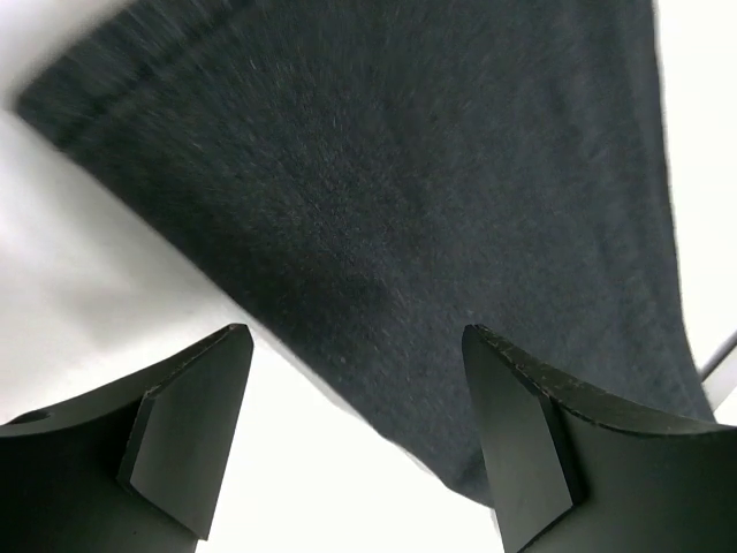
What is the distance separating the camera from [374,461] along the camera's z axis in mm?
215

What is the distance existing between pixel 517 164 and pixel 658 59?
0.336ft

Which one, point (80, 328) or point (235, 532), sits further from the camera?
point (235, 532)

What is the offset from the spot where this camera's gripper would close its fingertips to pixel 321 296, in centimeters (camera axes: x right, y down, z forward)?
(-1.3, -1.1, 2.3)

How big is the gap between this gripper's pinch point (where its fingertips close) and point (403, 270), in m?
0.045

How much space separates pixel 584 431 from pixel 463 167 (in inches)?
5.36

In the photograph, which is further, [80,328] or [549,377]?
[80,328]

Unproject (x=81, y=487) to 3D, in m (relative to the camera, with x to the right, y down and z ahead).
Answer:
(-0.042, 0.029, 0.064)

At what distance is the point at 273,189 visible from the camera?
0.149 m

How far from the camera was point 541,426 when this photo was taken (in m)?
0.082

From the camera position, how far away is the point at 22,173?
0.124m

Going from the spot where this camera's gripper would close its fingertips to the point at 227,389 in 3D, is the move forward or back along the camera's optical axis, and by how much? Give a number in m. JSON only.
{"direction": "back", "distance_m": 0.021}

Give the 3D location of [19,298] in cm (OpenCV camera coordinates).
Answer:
(-10.5, 0.5, 13.2)

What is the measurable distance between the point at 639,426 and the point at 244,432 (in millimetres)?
151

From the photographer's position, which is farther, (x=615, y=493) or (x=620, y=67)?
(x=620, y=67)

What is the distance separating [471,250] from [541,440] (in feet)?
0.409

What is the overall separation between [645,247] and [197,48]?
0.820 feet

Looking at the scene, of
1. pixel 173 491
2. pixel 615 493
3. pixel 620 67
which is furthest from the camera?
pixel 620 67

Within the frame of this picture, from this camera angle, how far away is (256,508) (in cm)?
19.2

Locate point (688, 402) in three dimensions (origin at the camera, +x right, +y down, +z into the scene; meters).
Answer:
(0.229, 0.086, 0.322)

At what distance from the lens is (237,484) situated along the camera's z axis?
184 mm

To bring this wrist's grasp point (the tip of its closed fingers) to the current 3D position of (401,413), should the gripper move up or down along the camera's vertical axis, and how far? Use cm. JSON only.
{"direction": "down", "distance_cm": 4.3}

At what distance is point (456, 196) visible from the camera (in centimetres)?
18.6

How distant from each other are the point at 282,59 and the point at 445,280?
107mm

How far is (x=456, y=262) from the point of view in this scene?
197mm

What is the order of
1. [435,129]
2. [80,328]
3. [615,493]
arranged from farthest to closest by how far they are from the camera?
[435,129] > [80,328] > [615,493]

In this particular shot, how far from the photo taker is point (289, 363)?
179 mm
